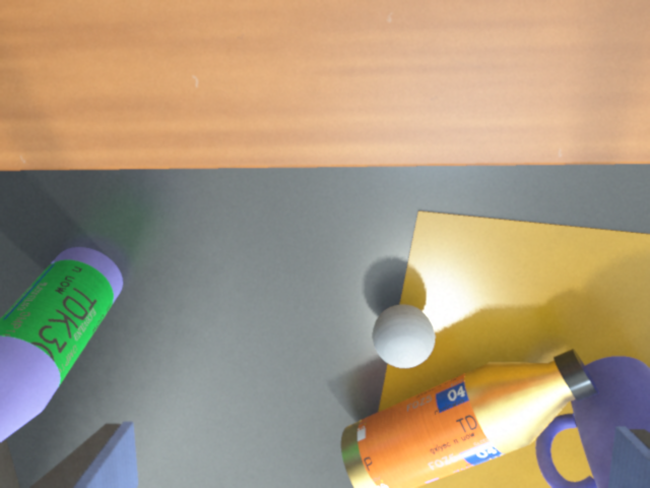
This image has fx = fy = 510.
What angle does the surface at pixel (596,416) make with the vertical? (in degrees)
approx. 5 deg
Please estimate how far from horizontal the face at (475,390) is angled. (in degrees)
approx. 79 deg
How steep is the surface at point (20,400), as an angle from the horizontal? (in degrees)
approx. 71 deg
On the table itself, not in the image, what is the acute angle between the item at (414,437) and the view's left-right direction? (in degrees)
approx. 38 deg
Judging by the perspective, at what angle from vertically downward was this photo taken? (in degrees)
approx. 32 deg
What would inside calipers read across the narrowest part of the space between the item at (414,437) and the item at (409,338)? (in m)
approx. 0.035 meters
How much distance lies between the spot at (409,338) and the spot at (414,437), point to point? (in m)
approx. 0.081 meters
